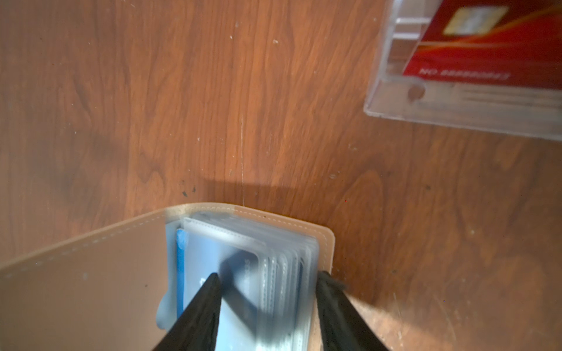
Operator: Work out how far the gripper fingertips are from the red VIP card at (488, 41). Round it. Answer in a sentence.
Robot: The gap between the jaw tips and the red VIP card at (488, 41) is about 0.11m.
